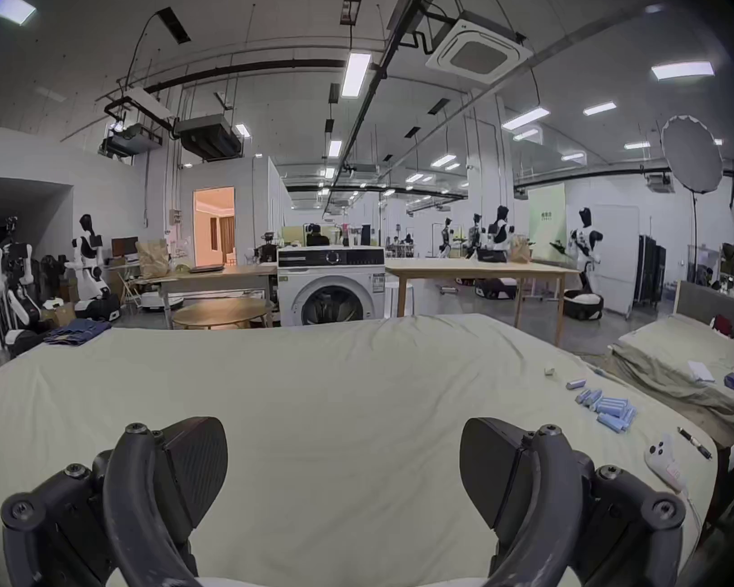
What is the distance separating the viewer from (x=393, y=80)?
5.056m

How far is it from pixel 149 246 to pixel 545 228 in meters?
5.669

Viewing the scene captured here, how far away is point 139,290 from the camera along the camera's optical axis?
122.39 inches

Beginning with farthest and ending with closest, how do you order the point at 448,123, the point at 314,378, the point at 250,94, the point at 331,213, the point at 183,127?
the point at 331,213 → the point at 448,123 → the point at 250,94 → the point at 183,127 → the point at 314,378

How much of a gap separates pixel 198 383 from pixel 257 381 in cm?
14.6

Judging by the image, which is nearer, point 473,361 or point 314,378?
point 314,378

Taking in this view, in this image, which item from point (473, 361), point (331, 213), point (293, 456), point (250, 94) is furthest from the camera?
point (331, 213)

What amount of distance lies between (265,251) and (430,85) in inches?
251.36

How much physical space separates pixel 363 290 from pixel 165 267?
48.34 inches

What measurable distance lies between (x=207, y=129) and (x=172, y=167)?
1.658 m

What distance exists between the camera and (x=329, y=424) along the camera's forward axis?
40.2 cm

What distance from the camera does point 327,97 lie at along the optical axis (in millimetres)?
5922

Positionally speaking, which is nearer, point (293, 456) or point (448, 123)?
point (293, 456)

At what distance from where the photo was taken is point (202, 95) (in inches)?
170.41

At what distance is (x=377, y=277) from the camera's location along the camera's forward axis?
1405 millimetres

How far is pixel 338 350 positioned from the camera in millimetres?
709

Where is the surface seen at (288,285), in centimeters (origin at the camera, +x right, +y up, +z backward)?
(-41.3, 4.2, -130.7)

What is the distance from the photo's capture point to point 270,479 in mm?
269

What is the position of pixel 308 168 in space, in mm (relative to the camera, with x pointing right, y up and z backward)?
(-1884, 4169, -7765)

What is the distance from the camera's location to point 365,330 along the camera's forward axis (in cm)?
87.8

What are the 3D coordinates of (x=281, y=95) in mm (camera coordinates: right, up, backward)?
(-2203, 5504, -5461)

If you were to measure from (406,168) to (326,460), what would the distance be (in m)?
9.245

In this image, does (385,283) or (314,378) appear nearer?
(314,378)
